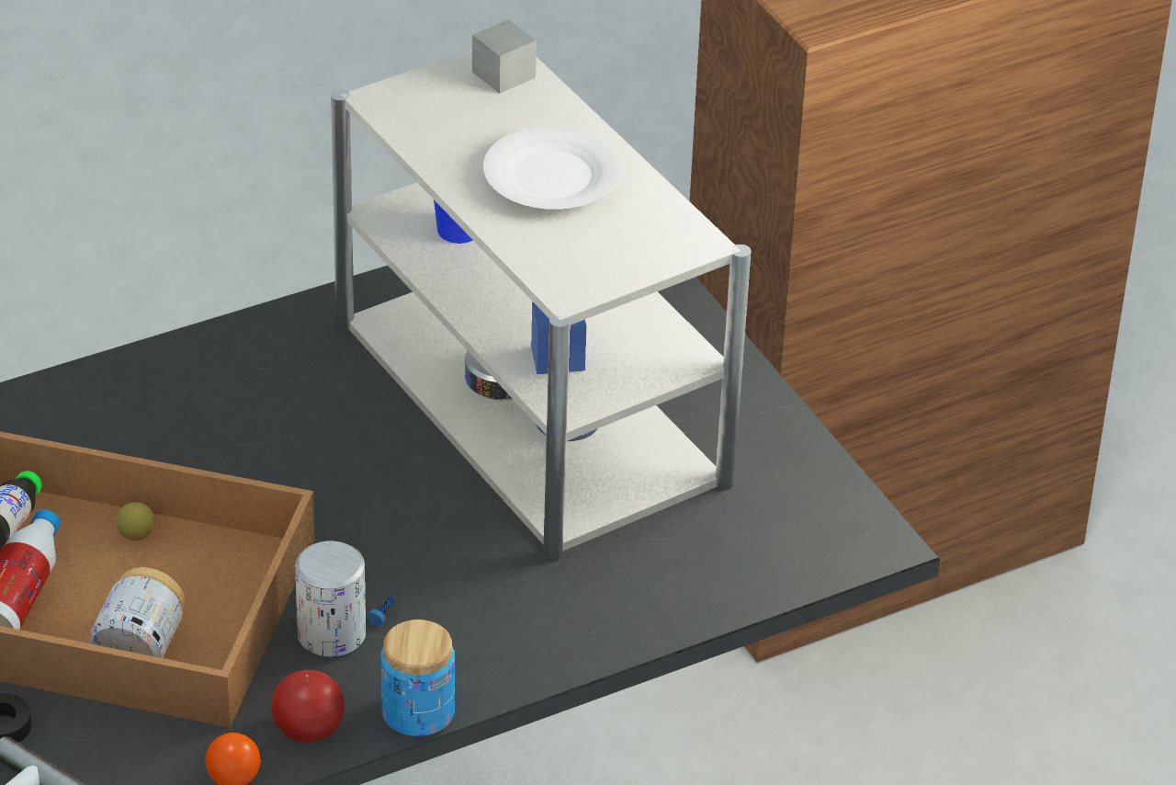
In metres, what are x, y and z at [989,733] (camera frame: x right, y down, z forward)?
(0.555, 0.471, 4.949)

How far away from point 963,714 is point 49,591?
5.062 ft

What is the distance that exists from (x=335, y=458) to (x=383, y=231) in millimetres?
270

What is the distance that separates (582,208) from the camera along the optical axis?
12.883 ft

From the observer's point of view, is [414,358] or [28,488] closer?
[28,488]

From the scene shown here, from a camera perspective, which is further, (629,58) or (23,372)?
(629,58)

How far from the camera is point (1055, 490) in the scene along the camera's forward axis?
5.129 metres

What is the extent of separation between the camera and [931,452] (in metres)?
4.940

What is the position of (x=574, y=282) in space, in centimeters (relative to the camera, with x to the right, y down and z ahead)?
(-1.4, -11.7, 382.8)

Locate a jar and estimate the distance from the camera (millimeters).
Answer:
(140,613), 3796 millimeters

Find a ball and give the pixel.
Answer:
(232, 759)

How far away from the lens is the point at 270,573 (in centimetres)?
385.8

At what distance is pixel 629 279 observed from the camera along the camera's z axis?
150.96 inches

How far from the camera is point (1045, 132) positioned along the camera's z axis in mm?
4653

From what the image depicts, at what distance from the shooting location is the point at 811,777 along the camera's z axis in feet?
16.002

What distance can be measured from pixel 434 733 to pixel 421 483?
398mm

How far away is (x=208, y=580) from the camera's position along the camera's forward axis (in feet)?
12.961

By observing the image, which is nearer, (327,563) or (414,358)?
(327,563)

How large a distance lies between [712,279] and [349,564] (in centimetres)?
111.3
